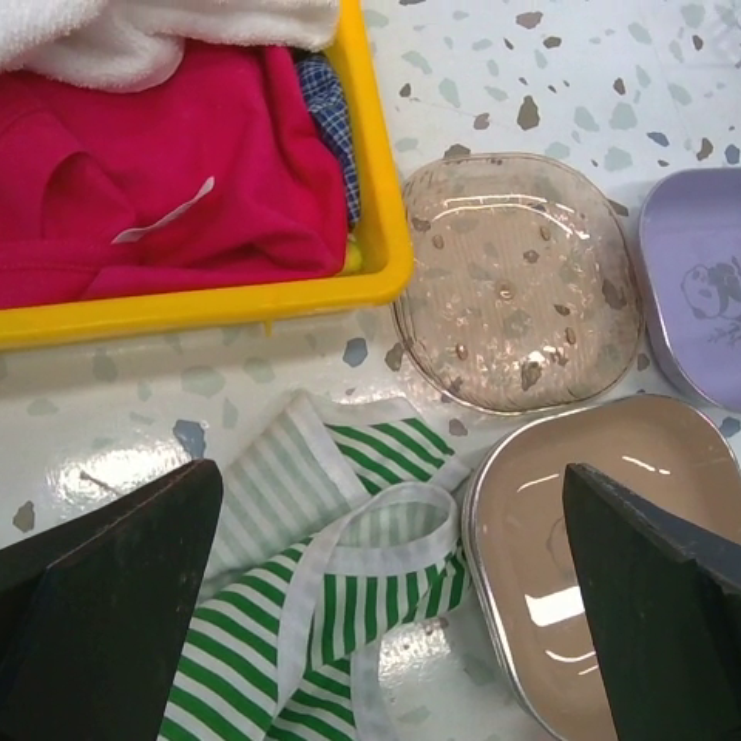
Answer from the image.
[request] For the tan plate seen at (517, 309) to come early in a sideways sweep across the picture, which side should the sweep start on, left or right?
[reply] Right.
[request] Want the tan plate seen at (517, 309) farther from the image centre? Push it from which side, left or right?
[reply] Left.
